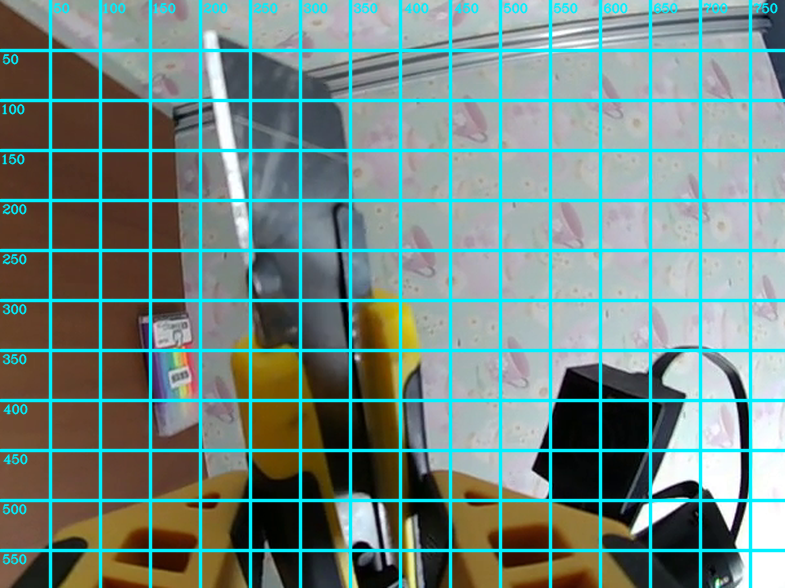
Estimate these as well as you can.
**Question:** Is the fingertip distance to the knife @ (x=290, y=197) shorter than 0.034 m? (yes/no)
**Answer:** no

